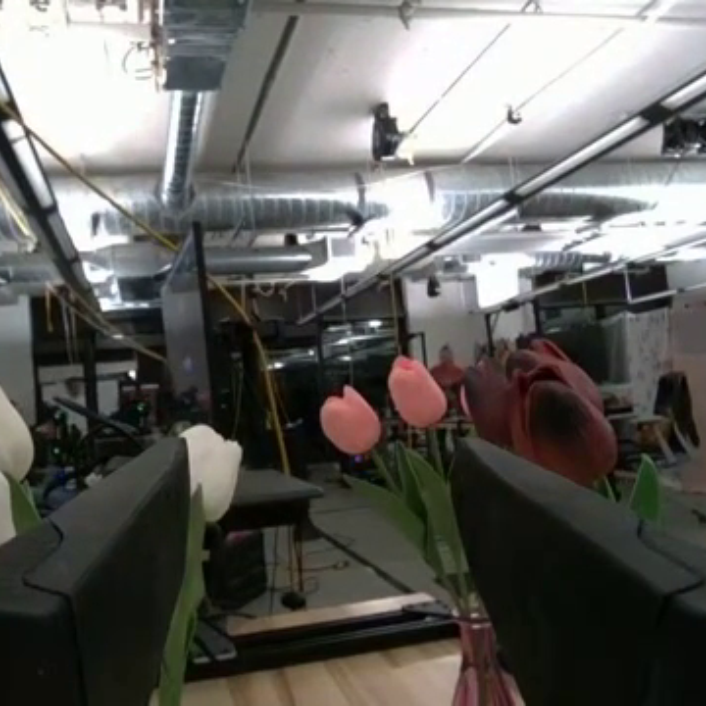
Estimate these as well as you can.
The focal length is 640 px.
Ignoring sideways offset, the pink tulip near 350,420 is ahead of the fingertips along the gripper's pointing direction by 30.7 cm.
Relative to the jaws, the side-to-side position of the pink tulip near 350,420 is 4.7 cm to the right.
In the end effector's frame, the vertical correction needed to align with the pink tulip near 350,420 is 14.4 cm down.
